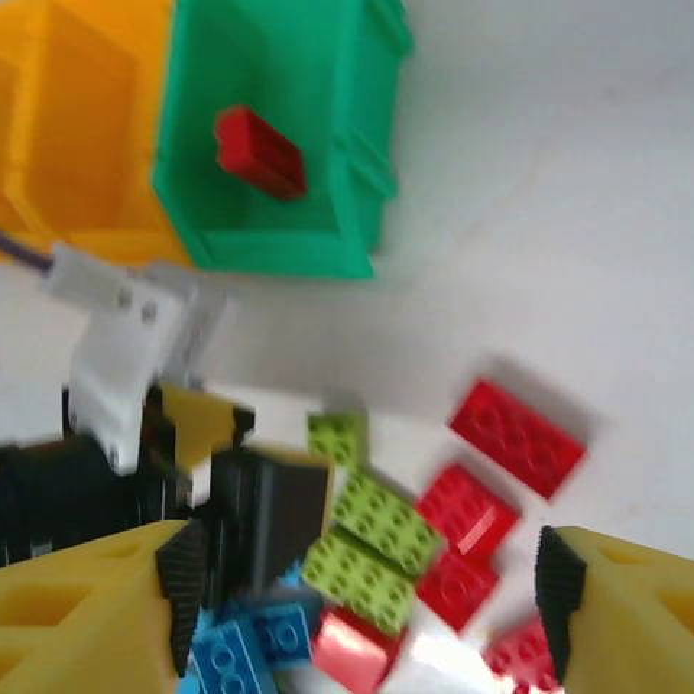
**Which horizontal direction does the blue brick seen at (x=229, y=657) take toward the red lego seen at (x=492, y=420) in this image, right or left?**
right

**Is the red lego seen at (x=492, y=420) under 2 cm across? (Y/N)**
N

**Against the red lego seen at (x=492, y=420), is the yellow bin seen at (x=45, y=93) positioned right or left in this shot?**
left

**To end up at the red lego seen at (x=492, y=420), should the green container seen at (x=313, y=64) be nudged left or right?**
right

